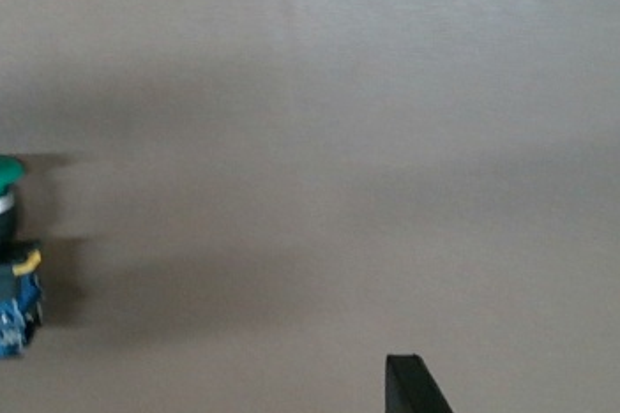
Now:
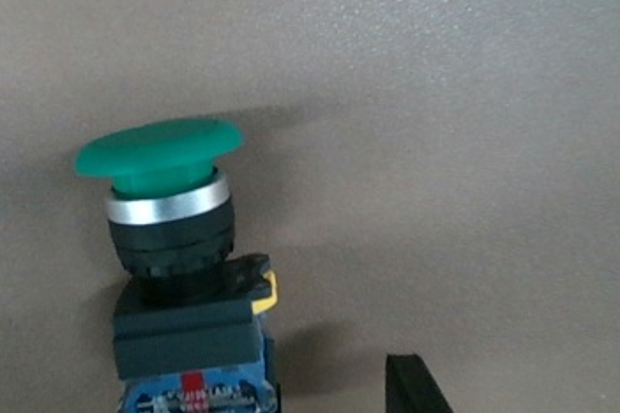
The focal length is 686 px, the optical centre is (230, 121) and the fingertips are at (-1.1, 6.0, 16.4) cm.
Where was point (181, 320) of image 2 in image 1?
out of view
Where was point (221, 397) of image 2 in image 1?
out of view
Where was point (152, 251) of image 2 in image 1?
out of view
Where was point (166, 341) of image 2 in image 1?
out of view
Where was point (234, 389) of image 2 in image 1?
[0, 314]
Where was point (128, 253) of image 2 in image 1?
out of view
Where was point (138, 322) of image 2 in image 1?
out of view
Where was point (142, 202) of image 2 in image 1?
out of view
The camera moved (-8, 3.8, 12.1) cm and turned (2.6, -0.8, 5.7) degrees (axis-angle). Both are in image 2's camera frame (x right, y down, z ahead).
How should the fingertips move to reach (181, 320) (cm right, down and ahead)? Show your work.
In image 1: out of view, so can't triangulate
Depth ≈ 14.8 cm
Right of the camera = (x - centre x) × depth / focal length = (181 - 230) × 14.8 / 686 = -1.1 cm
Down from the camera = (y - centre y) × depth / focal length = (320 - 121) × 14.8 / 686 = 4.3 cm
Offset = (right, down, depth) - fingertips = (-1.1, 4.3, 14.8) - (-1.1, 6.0, 16.4) = (0.0, -1.7, -1.6) cm
Would closing now pinch that exact spot? no
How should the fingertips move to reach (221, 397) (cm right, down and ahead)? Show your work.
In image 1: out of view, so can't triangulate
Depth ≈ 15.1 cm
Right of the camera = (x - centre x) × depth / focal length = (221 - 230) × 15.1 / 686 = -0.2 cm
Down from the camera = (y - centre y) × depth / focal length = (397 - 121) × 15.1 / 686 = 6.1 cm
Offset = (right, down, depth) - fingertips = (-0.2, 6.1, 15.1) - (-1.1, 6.0, 16.4) = (0.9, 0.1, -1.3) cm
Would closing now pinch that exact spot? yes
